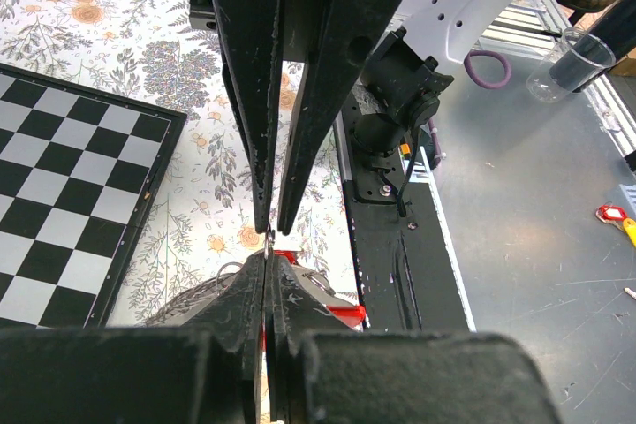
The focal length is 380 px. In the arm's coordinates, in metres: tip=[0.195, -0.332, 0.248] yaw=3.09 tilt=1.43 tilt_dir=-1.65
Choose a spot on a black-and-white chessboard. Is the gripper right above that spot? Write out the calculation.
Black-and-white chessboard: at (35, 154)
Going straight down, the gripper lands at: (225, 365)
Offset right in the image ≈ -0.207 m
Offset up in the image ≈ 0.194 m
Image right, in the arm's axes = (cos(yaw), sin(yaw)) = (cos(3.09), sin(3.09)) = (-0.999, 0.052)
Image up, in the arm's axes = (-sin(yaw), cos(yaw)) = (-0.052, -0.999)
Move = offset right * image right + offset up * image up = -0.207 * (-0.999, 0.052) + 0.194 * (-0.052, -0.999) = (0.197, -0.205) m
New position = tip + move = (0.195, -0.332) + (0.197, -0.205) = (0.392, -0.537) m
Distance to move = sqrt(0.197^2 + (-0.205)^2) = 0.284 m
Lined up (within 0.02 m)? 0.284 >= 0.02, so no
